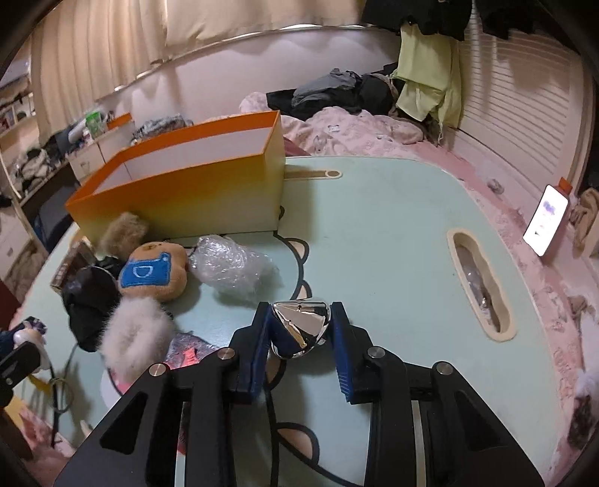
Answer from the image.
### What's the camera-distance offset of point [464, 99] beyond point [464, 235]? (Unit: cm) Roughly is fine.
roughly 41 centimetres

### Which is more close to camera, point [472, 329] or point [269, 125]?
point [472, 329]

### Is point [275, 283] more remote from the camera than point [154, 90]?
no

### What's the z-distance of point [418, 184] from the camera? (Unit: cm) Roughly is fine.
roughly 22 centimetres

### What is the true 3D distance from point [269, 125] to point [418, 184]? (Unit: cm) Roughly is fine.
roughly 18 centimetres

